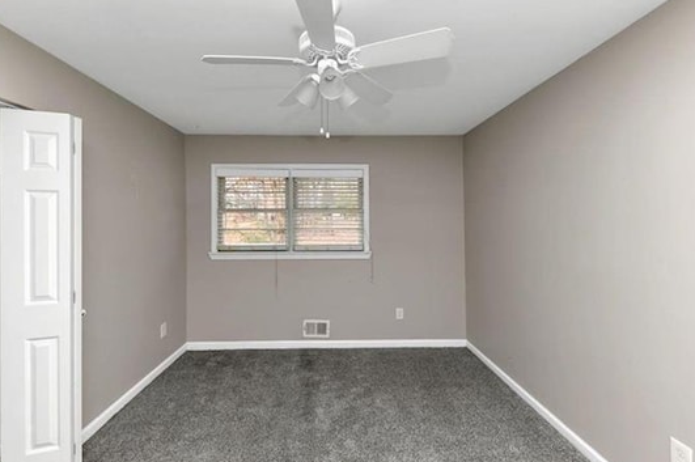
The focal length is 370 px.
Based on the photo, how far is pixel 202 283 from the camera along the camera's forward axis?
4.15 meters

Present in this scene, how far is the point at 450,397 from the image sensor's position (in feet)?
9.99

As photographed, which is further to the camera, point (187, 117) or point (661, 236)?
point (187, 117)

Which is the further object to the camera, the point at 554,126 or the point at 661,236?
the point at 554,126

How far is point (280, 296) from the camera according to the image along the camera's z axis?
4188mm

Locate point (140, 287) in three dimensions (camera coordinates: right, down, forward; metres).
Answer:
(-1.79, 0.48, 3.18)

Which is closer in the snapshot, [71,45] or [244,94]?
[71,45]

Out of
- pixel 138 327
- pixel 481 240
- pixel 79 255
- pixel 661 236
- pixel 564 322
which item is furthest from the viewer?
pixel 481 240

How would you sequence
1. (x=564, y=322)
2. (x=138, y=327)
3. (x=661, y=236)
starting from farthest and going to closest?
(x=138, y=327) > (x=564, y=322) > (x=661, y=236)

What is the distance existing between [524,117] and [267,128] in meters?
2.40

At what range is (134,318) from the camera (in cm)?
308

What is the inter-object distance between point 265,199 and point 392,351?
220 centimetres

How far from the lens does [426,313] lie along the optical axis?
4.27 meters

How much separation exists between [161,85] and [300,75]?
1.03 m

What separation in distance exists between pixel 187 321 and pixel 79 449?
6.68ft

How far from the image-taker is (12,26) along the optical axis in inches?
70.8

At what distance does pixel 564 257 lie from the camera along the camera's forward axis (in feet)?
8.18

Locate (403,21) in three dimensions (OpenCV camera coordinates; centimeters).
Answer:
(27, -102, 176)

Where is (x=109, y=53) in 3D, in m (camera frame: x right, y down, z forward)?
(-1.39, -1.04, 2.08)

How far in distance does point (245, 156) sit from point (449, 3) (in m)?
2.97

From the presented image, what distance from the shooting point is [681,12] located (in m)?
1.60

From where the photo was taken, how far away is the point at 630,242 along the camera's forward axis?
6.39 feet

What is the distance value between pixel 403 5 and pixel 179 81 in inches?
65.7
